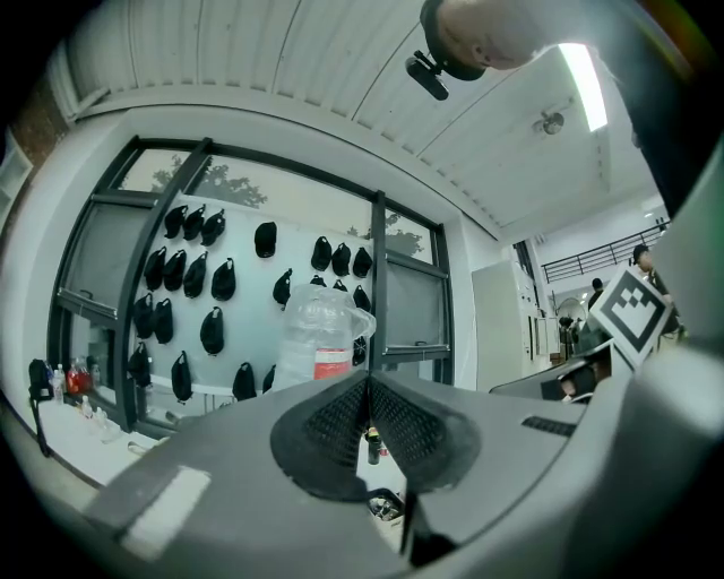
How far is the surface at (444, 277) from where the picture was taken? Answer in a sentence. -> Seen from the camera, the surface at (444, 277) lies at a depth of 174 cm.
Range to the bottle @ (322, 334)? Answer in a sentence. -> The picture puts the bottle @ (322, 334) at a depth of 50 cm.
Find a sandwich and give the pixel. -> No sandwich in view, so I can't say.
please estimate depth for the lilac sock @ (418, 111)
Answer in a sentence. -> This image doesn't seem to have a lilac sock in it.
